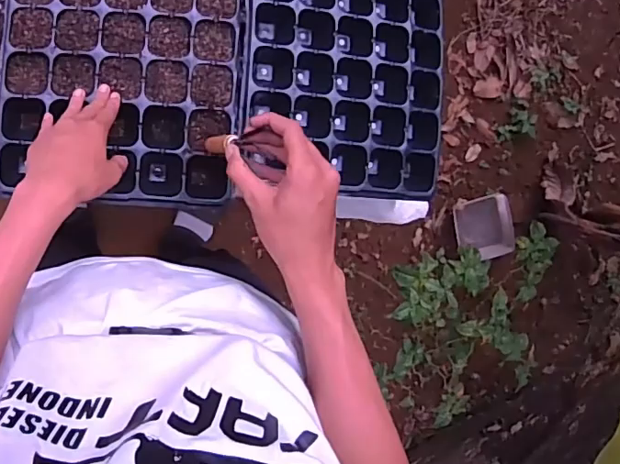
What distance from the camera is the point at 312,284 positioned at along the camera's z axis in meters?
0.462

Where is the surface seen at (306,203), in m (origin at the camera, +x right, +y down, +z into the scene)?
(-0.002, -0.022, 0.451)

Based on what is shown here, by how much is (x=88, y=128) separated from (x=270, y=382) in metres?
0.284

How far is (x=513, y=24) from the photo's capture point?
155.4cm

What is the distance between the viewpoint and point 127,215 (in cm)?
132.9

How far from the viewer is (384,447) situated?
0.441m

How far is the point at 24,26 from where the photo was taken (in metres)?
0.528

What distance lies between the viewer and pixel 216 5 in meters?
0.601

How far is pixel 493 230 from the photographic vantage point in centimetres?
155.0

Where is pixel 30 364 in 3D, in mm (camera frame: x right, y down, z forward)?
(-176, 89, 325)

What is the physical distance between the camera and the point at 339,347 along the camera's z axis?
0.454 meters

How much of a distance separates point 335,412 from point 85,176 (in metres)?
0.291

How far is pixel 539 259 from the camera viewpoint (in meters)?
1.032

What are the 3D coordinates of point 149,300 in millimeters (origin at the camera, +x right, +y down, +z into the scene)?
(-128, 56, 443)
